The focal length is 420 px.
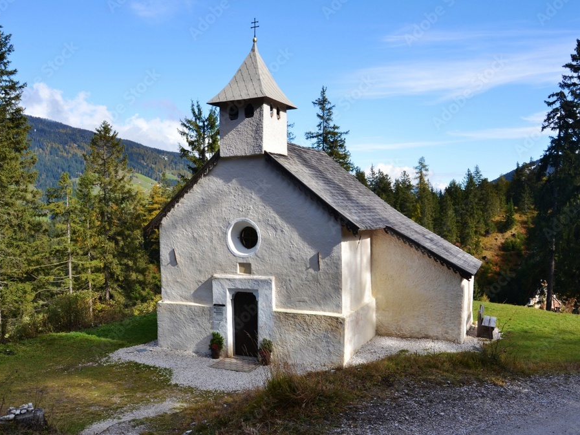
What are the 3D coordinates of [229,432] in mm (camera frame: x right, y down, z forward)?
(-970, 3478, 6746)

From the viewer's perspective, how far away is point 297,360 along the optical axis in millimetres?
12226

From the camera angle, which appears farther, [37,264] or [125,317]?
[37,264]

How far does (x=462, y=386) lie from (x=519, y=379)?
1.65m

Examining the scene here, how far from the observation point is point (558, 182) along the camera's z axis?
2576cm

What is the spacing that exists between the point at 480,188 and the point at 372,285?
172 feet

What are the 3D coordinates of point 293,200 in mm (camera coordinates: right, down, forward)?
(98, -518, 12335)

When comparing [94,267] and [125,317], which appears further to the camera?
[94,267]

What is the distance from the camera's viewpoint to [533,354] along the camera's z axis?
11.9 m

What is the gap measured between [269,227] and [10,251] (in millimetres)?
16521

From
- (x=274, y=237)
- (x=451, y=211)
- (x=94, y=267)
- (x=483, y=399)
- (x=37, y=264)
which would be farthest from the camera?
(x=451, y=211)

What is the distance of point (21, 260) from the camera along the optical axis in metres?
21.9

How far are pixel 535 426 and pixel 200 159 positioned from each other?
95.8 ft

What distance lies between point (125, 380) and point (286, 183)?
7.14 m

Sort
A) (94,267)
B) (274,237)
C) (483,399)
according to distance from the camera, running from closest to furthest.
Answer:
(483,399)
(274,237)
(94,267)

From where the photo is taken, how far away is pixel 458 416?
292 inches

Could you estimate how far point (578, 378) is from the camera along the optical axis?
986cm

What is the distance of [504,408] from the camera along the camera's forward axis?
7.84 m

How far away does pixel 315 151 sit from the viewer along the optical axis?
17102 millimetres

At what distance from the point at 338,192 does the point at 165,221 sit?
591cm

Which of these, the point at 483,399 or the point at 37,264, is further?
the point at 37,264

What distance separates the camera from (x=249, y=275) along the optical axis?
508 inches

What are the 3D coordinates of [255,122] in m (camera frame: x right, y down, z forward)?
(-1.08, -2.95, 12.93)
